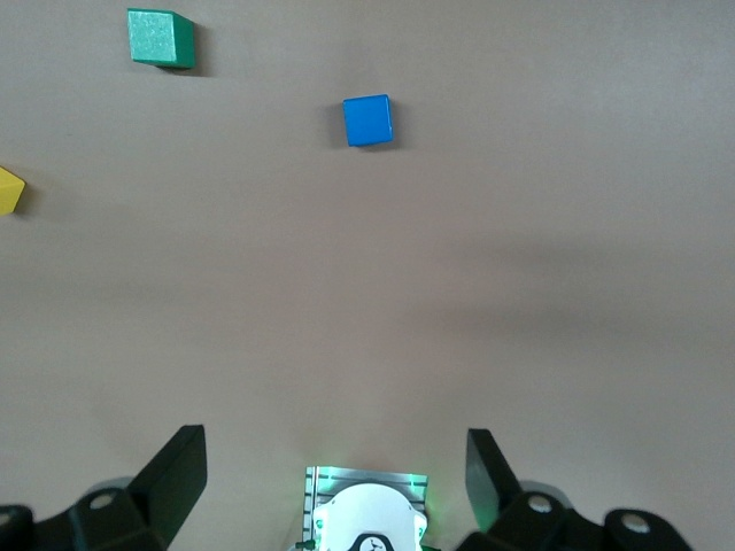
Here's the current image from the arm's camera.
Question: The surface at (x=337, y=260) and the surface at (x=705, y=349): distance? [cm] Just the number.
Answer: 53.8

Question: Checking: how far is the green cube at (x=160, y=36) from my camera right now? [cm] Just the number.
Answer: 45.8

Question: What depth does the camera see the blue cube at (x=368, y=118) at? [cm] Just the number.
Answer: 48.5

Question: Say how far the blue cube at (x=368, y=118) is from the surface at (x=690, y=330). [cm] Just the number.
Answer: 53.1

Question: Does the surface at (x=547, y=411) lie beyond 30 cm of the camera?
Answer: yes

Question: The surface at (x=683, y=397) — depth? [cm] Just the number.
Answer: 65.4

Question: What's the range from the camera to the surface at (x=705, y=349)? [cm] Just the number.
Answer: 62.7

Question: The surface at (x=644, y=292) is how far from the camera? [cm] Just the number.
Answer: 59.9

